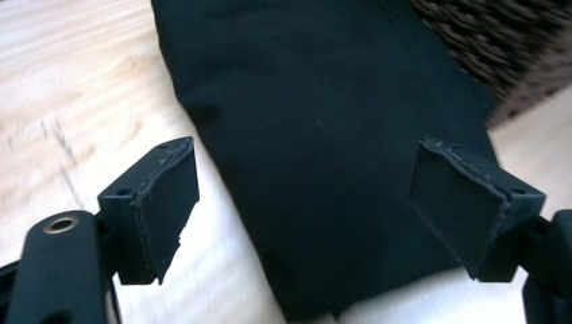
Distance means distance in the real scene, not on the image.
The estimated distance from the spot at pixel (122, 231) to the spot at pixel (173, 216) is 17 millimeters.
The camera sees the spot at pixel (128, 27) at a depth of 280 millimeters.
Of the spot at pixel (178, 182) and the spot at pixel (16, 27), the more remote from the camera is the spot at pixel (16, 27).
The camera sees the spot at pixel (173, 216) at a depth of 87 millimeters.
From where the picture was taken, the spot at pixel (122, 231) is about 72 millimeters away.
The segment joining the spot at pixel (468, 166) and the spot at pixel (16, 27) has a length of 381 millimeters.
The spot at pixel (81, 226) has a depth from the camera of 66 millimeters.
